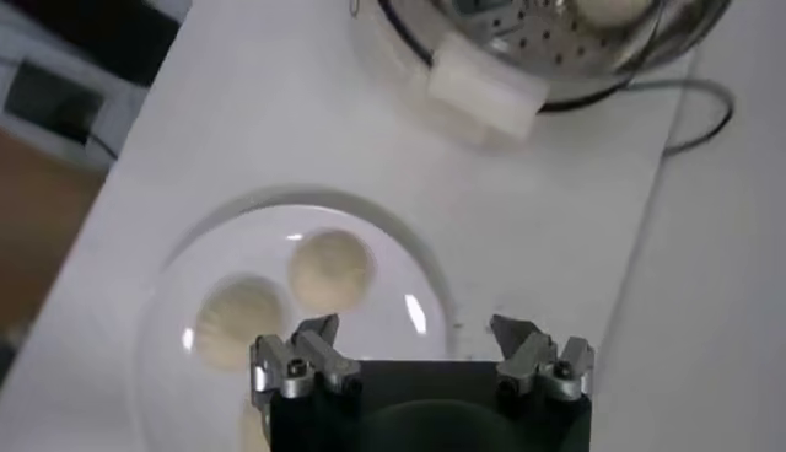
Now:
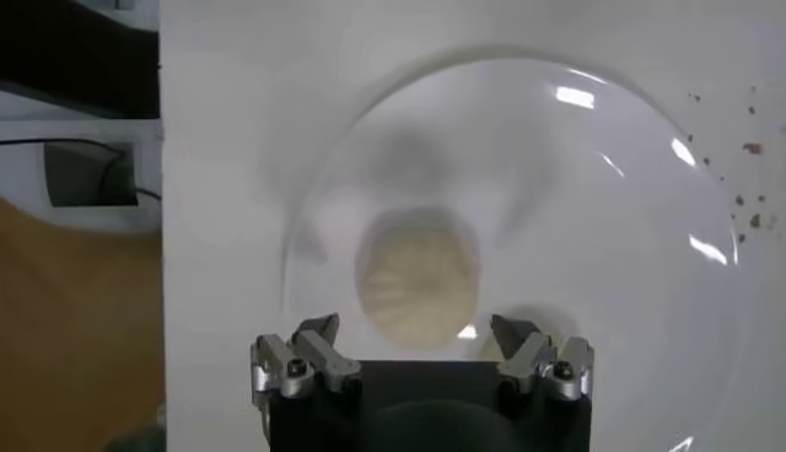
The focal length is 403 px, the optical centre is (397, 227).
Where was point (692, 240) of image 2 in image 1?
hidden
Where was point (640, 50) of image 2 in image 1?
[468, 238]
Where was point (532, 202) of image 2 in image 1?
[360, 314]
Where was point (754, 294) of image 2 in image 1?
hidden
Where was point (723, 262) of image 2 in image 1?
hidden
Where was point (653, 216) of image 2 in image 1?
[437, 350]
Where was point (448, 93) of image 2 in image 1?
[327, 225]
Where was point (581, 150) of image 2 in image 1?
[404, 291]
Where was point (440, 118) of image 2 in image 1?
[316, 239]
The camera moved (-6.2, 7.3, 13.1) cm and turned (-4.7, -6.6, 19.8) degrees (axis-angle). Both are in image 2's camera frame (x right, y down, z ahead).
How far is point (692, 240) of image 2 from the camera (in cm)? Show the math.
In image 1: hidden, so can't triangulate
Estimated depth: about 29.2 cm
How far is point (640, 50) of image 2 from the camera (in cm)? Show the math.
In image 1: (468, 238)
Lens distortion: small
Corrected for the turn = (468, 238) rotated by (4.7, 6.6, -19.8) degrees = (510, 172)
Disparity in x = 510 - 640 = -130 px
Pixels from centre = 510 - 397 = 113 px
Depth = (focal length * move right - pixels from centre * move ahead) / disparity = (403 * (-6.2) - 113 * 13.1) / (-130) = (-2498.6 - 1480.3) / (-130) = -3978.9 / (-130) = 30.6 cm
